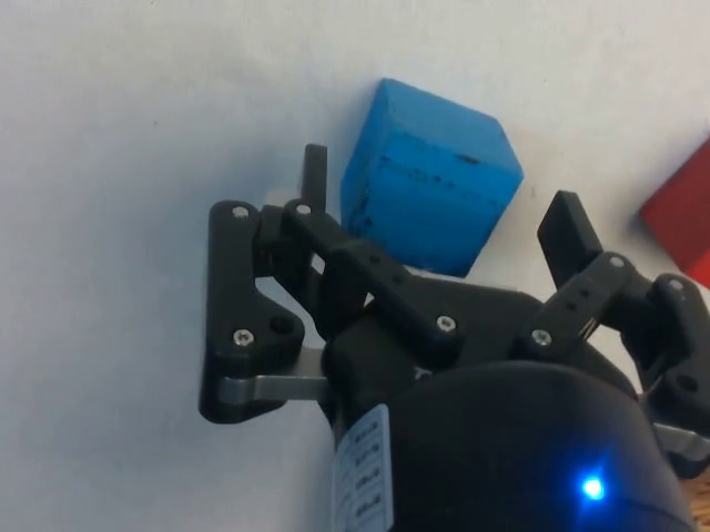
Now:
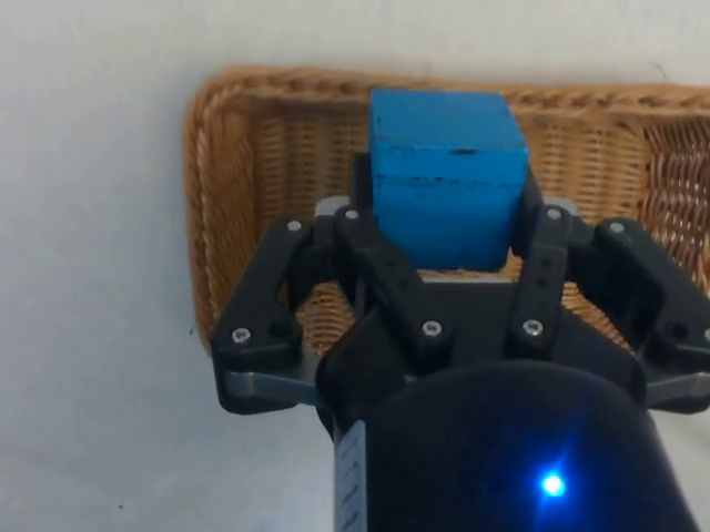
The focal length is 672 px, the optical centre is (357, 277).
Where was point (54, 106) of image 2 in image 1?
hidden
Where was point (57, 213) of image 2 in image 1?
[189, 477]
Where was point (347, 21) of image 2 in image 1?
hidden
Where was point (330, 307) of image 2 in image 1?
out of view
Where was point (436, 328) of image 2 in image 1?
moved
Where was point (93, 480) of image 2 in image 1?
out of view
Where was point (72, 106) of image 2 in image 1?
hidden
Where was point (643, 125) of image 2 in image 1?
out of view
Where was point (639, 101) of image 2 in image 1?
out of view
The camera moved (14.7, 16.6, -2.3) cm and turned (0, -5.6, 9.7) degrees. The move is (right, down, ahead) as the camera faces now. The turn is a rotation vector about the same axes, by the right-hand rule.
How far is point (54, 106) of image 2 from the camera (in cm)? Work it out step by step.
In image 1: hidden, so can't triangulate
Estimated depth ≈ 38.0 cm
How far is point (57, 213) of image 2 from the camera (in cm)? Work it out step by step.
In image 1: (189, 477)
Lens distortion: small
Corrected for the turn = (189, 477) rotated by (0, 5.6, -9.7) degrees = (292, 493)
Shift in y = 493 - 213 = 280 px
Pixels from centre = 493 - 277 = 216 px
Depth = (focal length * move down - pixels from centre * move ahead) / shift = (672 * 16.6 - 216 * (-2.3)) / 280 = (11155.2 - (-496.8)) / 280 = 11652 / 280 = 41.6 cm
